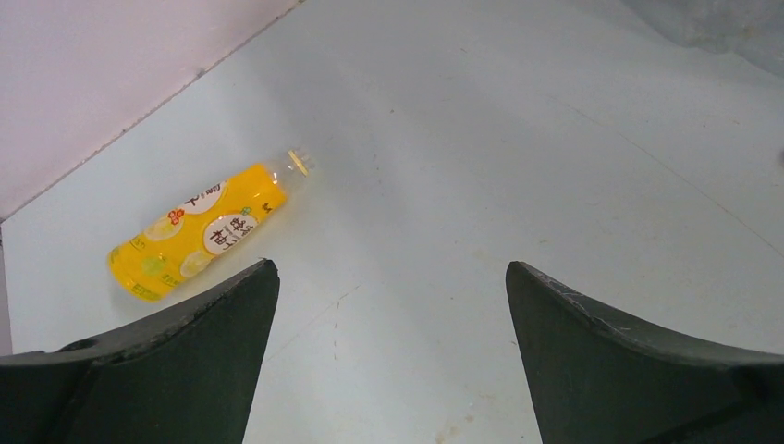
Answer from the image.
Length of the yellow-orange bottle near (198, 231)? 0.206 metres
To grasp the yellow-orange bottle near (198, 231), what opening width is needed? 0.059 metres
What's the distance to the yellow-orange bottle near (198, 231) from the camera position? 0.373 metres
